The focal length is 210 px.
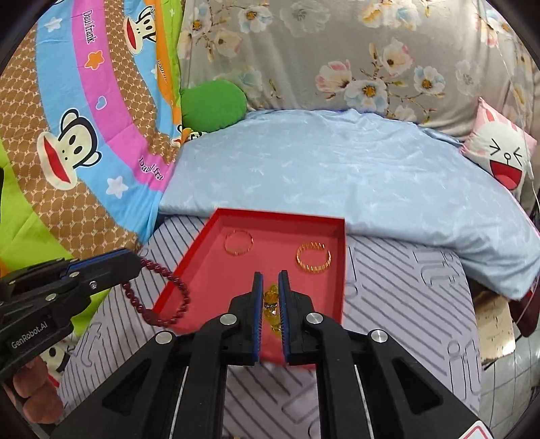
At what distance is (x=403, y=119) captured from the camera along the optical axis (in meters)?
0.806

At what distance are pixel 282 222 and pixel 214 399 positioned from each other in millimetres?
343

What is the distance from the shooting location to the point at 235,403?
0.183 meters

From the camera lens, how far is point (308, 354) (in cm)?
6.6

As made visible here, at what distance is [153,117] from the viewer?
54.8 centimetres

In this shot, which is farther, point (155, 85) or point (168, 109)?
point (168, 109)

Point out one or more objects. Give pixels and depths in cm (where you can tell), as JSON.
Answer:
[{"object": "striped lilac mat", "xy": [387, 304], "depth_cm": 25.8}, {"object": "pale blue quilt", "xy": [337, 169], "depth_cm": 49.6}, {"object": "yellow glassy bead bracelet", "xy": [272, 309]}, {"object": "red shallow cardboard tray", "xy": [327, 295], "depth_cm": 28.7}]

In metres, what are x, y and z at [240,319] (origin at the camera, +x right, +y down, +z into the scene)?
(-0.012, 0.037, 0.078)

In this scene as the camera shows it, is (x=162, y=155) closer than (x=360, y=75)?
Yes

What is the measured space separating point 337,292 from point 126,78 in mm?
805

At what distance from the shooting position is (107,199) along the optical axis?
386 millimetres

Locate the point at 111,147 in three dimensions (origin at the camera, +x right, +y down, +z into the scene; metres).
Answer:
(-0.438, -0.218, 0.419)

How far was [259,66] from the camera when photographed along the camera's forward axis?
79.6 centimetres

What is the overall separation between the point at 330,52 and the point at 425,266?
3.045 feet

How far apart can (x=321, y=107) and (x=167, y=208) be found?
877 millimetres

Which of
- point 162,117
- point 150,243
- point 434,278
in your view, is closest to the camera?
point 434,278

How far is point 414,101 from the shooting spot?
27.54 inches

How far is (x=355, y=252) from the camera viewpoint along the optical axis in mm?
340
